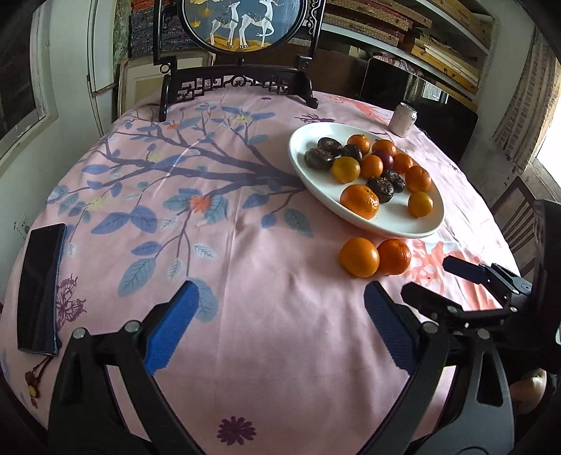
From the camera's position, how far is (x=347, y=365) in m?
0.140

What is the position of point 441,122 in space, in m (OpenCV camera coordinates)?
(1.060, -0.659, 1.011)

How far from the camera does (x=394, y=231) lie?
199 mm

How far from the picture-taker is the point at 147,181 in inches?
9.47

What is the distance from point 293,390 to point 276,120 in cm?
42.0

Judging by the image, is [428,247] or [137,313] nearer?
[137,313]

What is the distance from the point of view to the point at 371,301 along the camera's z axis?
0.341 ft

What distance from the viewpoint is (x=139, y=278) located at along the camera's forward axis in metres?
0.158

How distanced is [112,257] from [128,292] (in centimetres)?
4.6

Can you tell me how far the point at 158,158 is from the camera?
0.900 feet

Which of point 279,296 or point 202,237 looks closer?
point 279,296

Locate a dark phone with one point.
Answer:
[40,286]

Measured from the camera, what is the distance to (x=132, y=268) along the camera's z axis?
6.41 inches

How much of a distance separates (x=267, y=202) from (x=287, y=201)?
0.025m

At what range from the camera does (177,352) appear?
0.127 meters

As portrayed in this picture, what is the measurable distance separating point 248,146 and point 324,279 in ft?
0.751

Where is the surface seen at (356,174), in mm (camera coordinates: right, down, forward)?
(99, -62, 265)

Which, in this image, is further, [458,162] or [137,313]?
[458,162]
